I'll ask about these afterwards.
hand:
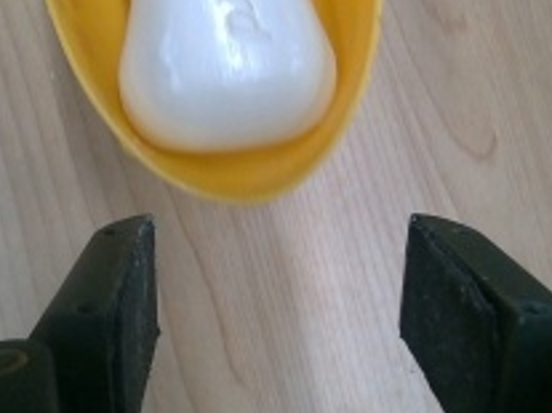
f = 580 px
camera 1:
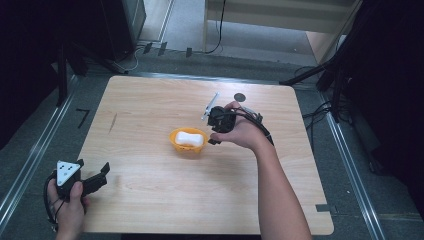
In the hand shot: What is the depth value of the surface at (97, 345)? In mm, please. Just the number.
67
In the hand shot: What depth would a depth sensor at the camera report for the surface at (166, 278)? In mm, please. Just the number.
178
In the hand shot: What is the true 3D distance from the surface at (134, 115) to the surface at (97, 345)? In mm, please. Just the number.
79
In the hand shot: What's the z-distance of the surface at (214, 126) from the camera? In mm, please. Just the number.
132
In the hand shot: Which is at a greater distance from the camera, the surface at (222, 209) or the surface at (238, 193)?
surface at (222, 209)
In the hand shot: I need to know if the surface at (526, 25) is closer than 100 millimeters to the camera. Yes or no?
No.
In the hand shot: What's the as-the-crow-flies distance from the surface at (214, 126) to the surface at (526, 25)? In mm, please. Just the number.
119
